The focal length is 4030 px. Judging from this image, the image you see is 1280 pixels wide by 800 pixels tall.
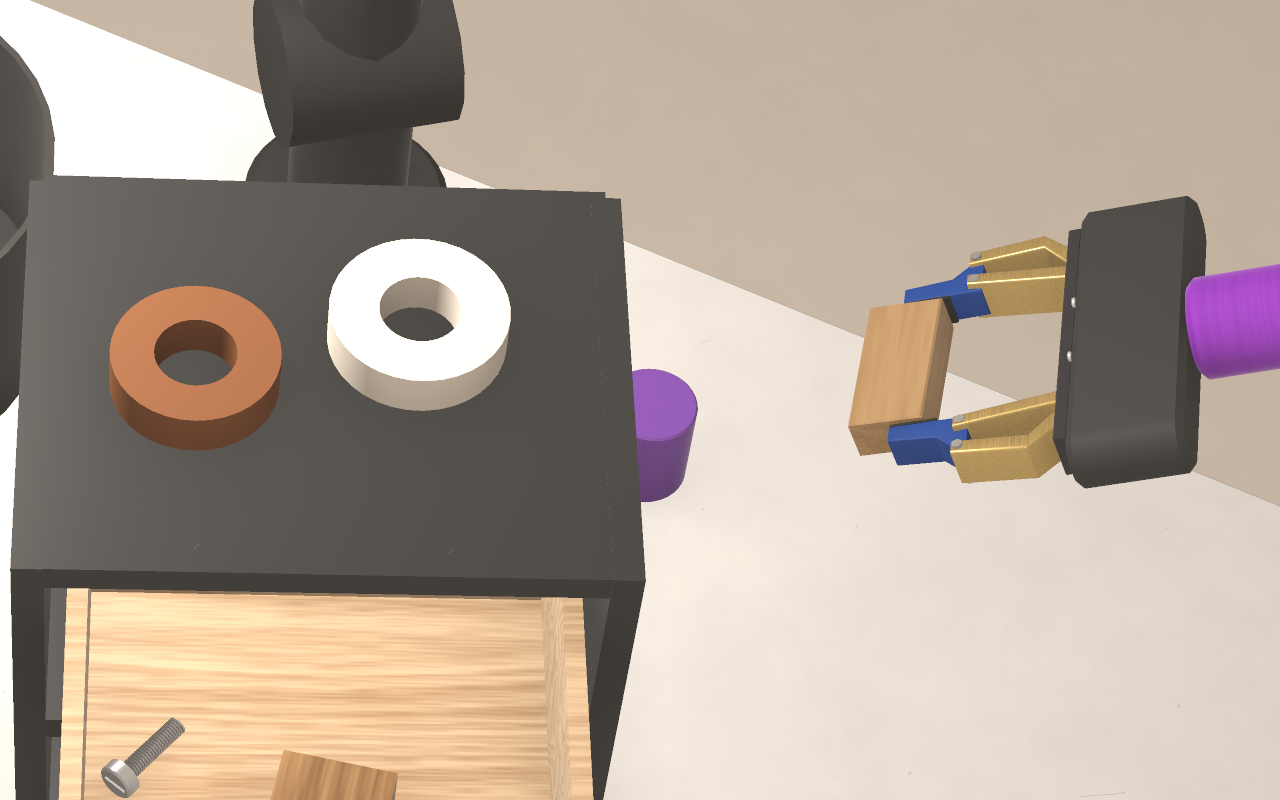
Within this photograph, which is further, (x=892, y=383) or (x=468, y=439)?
(x=892, y=383)

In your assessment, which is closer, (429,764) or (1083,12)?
(429,764)

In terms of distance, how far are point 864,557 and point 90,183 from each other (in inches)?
16.21

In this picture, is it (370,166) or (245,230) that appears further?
(370,166)

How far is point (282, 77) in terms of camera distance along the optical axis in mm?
1772

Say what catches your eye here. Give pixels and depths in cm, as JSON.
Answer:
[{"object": "block", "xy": [900, 370], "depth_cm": 175.5}]

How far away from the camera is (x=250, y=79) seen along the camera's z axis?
113.13 inches

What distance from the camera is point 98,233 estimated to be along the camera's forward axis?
160.3 centimetres

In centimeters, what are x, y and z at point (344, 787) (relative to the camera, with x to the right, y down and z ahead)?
(-11.3, 14.8, 153.7)

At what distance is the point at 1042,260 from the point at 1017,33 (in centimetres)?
121.9

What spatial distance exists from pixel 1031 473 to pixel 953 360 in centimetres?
108.6

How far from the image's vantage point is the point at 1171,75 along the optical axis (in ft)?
9.762

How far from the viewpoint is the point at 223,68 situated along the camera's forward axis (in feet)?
9.439

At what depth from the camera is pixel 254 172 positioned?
6.145ft

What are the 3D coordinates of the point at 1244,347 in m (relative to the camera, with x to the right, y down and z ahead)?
(0.255, -0.022, 1.701)

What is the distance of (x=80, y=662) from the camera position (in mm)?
1516

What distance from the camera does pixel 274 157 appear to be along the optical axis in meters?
1.879

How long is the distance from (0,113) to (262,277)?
28.4cm
